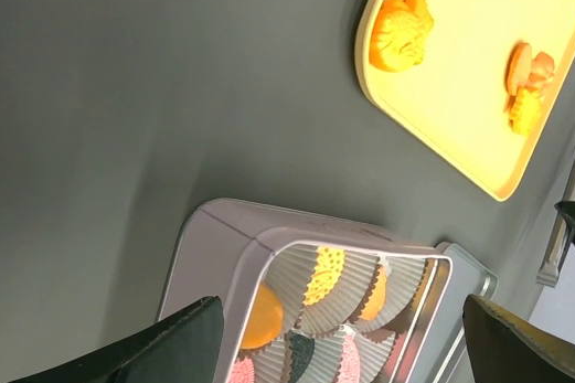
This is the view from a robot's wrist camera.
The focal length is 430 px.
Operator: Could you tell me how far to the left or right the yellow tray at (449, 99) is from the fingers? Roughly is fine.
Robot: Just about 8cm to the right.
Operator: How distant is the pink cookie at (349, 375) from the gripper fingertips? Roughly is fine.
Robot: About 18cm from the pink cookie at (349, 375).
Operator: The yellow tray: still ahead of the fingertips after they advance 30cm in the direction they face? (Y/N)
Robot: N
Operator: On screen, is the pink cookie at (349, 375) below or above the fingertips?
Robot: In the shot, the pink cookie at (349, 375) is below the fingertips.
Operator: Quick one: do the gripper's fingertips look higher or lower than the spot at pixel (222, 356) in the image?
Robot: The gripper's fingertips are higher in the image.
